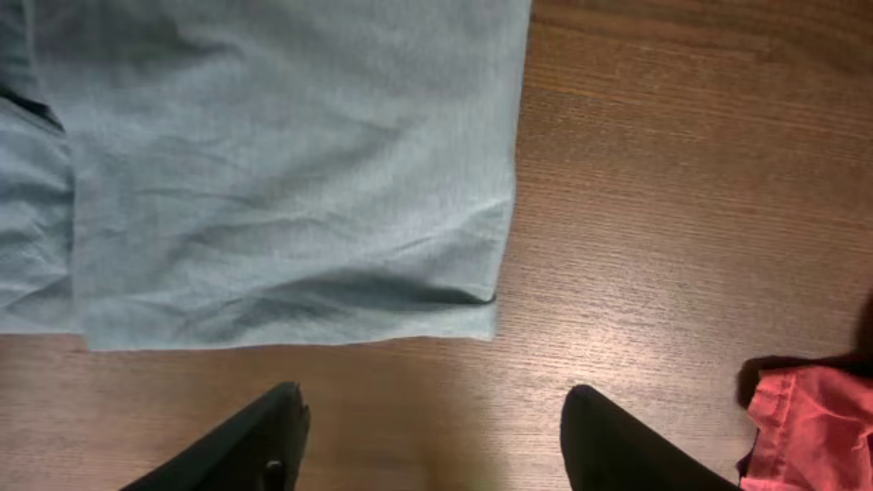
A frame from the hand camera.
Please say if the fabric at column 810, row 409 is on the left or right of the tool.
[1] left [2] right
2
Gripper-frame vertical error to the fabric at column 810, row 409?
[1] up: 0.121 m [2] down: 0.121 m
2
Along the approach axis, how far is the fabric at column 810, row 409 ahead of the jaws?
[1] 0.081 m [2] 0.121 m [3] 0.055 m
2
